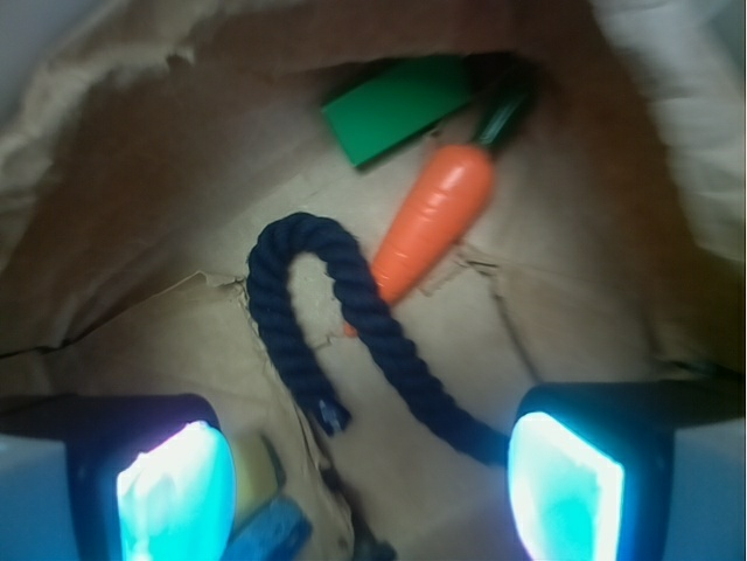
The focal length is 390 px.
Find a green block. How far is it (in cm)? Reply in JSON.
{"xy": [379, 113], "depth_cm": 16.4}
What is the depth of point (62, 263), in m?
0.14
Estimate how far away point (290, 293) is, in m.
0.18
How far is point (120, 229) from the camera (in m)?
0.16
